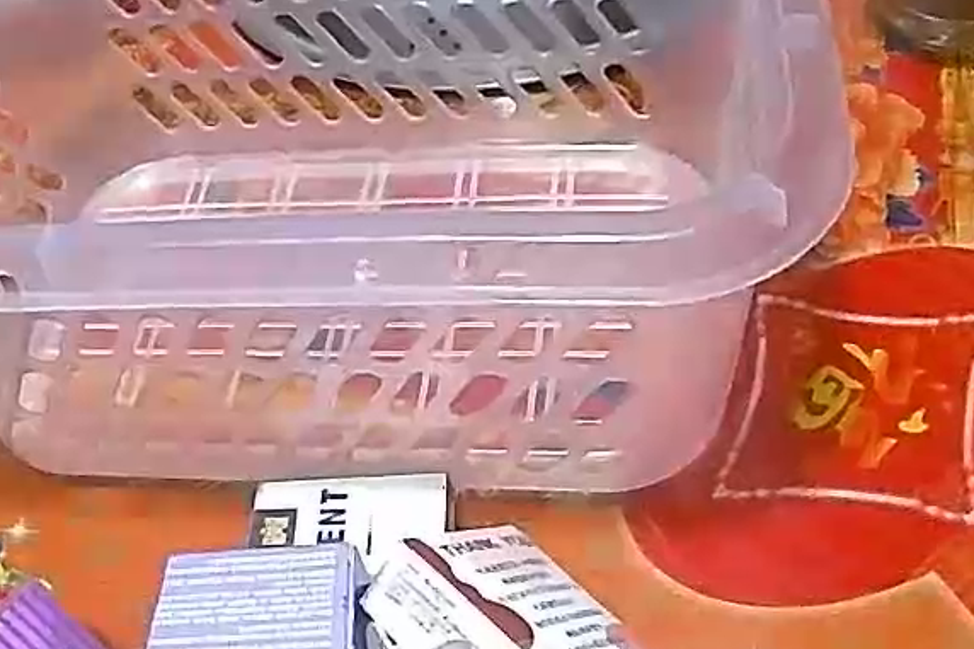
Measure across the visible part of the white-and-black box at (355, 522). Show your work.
Physical size ≈ 5.8 cm
Endpoints: (251, 522), (448, 522)
Size in the image = 448 - 251 = 197 px
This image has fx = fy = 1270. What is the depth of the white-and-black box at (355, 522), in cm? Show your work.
Depth = focal length * physical size / size in the image = 1270 * 5.8 / 197 = 37.4 cm
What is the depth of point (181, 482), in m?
0.405
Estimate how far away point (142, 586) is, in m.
0.386
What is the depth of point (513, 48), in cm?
42.6
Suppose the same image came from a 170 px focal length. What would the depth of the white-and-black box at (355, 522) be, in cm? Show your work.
Depth = focal length * physical size / size in the image = 170 * 5.8 / 197 = 5.0 cm
